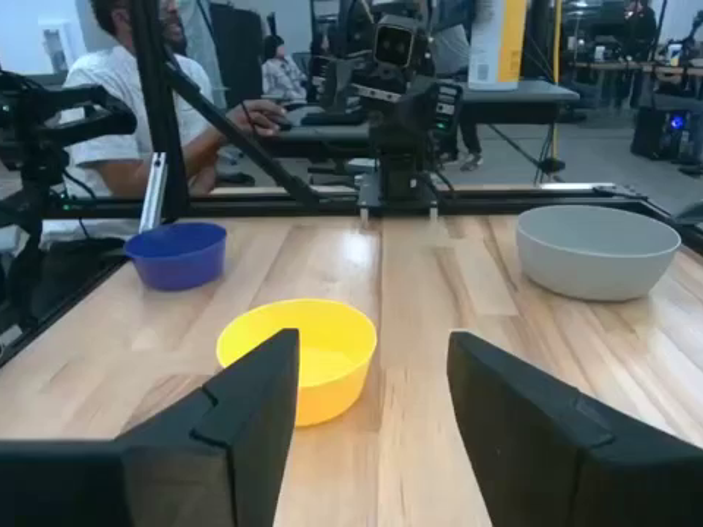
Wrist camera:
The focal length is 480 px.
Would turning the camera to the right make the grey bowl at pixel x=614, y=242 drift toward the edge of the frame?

no

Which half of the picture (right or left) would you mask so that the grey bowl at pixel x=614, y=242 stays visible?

left

